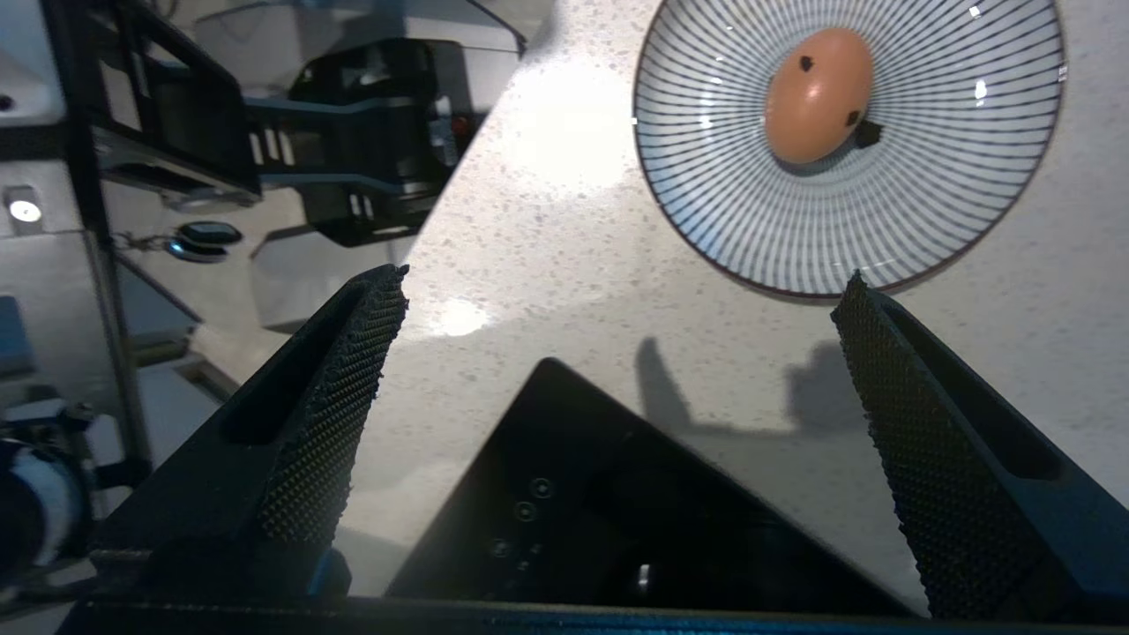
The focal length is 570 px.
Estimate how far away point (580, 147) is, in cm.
30.9
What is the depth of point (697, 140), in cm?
28.6
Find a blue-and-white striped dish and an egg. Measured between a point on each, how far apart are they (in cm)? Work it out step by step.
Blue-and-white striped dish: at (887, 208), depth ≈ 26.3 cm
Egg: at (821, 82), depth ≈ 23.7 cm
Offset across the image ≈ 6.4 cm
Depth offset = 26.3 - 23.7 = 2.6 cm
Distance = sqrt(offset across the image^2 + depth offset^2) = sqrt(6.4^2 + 2.6^2) = 6.9 cm
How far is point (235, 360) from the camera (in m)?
1.252
